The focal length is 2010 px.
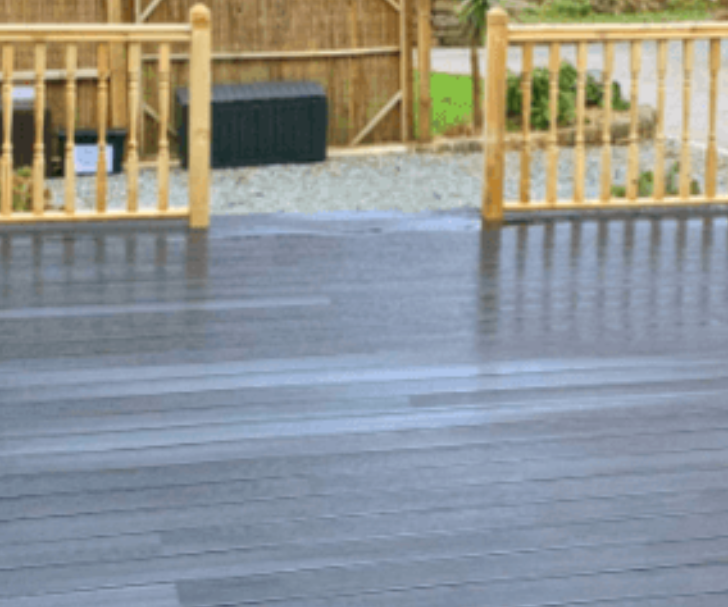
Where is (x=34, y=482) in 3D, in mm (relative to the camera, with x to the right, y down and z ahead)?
(-764, 417, 4752)

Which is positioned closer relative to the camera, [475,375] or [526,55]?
[475,375]

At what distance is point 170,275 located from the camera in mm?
6916

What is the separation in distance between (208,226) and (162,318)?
4.58ft

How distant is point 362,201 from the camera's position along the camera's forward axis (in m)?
14.8

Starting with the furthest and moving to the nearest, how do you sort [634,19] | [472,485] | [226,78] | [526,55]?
[634,19] > [226,78] > [526,55] > [472,485]

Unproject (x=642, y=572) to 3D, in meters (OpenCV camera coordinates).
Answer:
(0.58, 0.56, 4.16)

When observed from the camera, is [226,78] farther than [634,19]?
No

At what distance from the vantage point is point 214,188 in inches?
585

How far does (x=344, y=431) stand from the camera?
5147mm

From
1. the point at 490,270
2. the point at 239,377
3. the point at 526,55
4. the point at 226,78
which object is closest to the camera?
the point at 239,377

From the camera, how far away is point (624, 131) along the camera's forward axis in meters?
18.4

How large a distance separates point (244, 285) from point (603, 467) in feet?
7.29

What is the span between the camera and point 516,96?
18.1 meters

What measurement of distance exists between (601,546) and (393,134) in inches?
509

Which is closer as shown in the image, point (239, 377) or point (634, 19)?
point (239, 377)

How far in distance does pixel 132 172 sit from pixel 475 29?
9953 millimetres

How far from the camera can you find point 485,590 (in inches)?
161

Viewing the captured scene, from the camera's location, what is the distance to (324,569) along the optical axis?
4.22 meters

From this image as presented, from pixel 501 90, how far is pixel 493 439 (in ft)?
9.44

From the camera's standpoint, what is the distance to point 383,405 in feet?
17.6

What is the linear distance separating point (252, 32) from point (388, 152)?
4.95 feet

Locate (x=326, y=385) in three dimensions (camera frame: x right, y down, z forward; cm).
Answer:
(-10, 23, 556)
